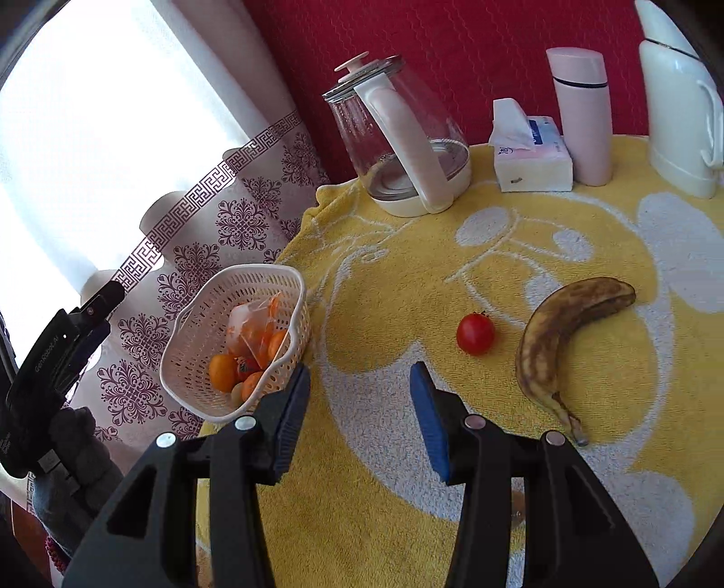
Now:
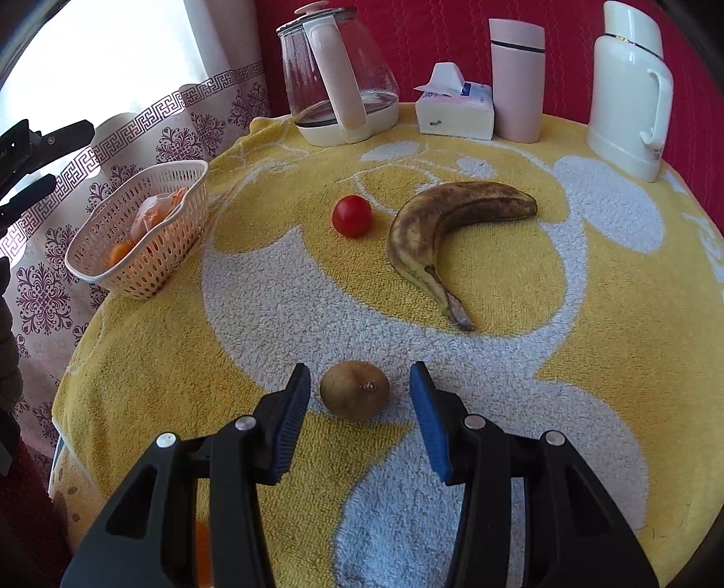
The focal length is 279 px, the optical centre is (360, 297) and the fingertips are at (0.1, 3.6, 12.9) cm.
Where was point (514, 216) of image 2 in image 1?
[616, 310]
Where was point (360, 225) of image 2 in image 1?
[486, 346]
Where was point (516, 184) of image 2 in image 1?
[614, 266]
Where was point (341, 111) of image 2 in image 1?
[422, 185]
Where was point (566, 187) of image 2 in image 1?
[653, 252]
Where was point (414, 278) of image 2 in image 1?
[543, 406]
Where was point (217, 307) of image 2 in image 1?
[357, 436]
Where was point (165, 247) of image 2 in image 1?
[282, 375]
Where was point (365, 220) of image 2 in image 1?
[490, 340]
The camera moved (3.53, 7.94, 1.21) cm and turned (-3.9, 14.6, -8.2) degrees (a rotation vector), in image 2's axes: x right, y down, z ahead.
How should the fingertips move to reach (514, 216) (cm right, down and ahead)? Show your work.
Match in image 1: (616, 310)
Lens distortion: too large to triangulate
Depth ≈ 16.7 cm
Right of the camera ≈ 10.7 cm
Down from the camera ≈ -5.6 cm
Offset = (right, down, depth) - fingertips = (10.7, -5.6, 16.7) - (0.1, 3.6, 12.9) = (10.6, -9.2, 3.8) cm
Would the fingertips close on that exact spot? no
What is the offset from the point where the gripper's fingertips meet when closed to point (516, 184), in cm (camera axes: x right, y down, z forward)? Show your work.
Match in image 1: (614, 266)
Lens distortion: too large to triangulate
Depth ≈ 19.2 cm
Right of the camera ≈ 13.0 cm
Down from the camera ≈ -9.4 cm
Offset = (right, down, depth) - fingertips = (13.0, -9.4, 19.2) - (0.1, 3.6, 12.9) = (12.9, -13.0, 6.3) cm
Would the fingertips close on that exact spot? no
